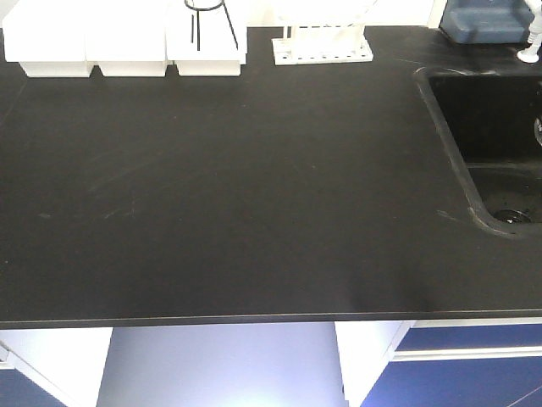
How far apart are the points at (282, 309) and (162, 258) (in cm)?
19.1
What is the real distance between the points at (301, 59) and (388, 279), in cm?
55.3
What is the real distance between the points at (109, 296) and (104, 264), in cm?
5.5
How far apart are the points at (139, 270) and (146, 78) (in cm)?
47.9
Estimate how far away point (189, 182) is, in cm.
69.7
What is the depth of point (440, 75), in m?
0.918
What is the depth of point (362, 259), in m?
0.603
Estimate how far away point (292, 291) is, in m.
0.568
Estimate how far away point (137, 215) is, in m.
0.652
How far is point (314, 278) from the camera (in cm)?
58.3
